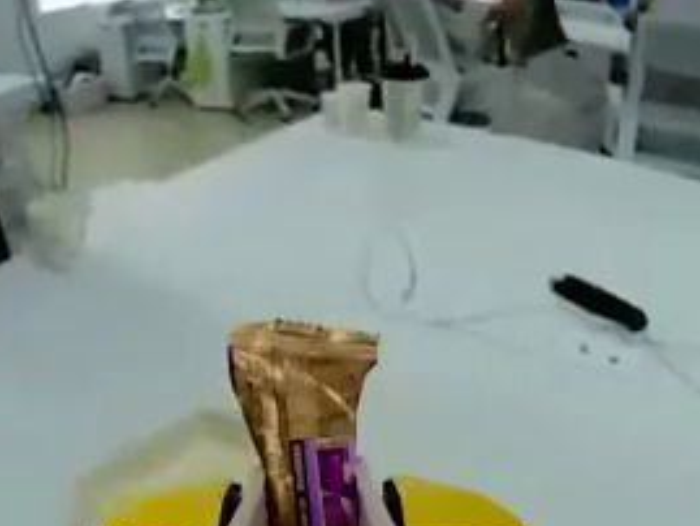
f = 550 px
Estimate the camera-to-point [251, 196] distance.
I'd estimate 81.8 centimeters.

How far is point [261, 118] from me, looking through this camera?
It's roughly 378.3 centimeters from the lens.

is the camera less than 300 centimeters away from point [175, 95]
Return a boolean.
false

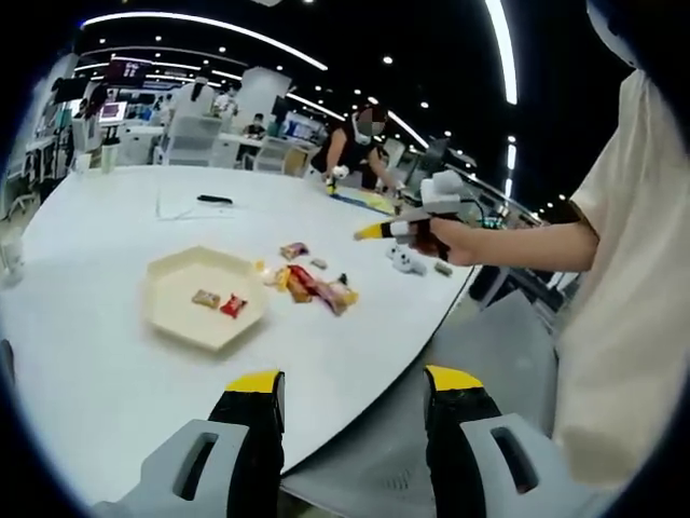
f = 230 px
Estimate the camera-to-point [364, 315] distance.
I'd estimate 44.5 centimeters.

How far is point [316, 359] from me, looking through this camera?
It's roughly 30.7 centimeters from the lens.

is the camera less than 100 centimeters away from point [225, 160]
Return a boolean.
false

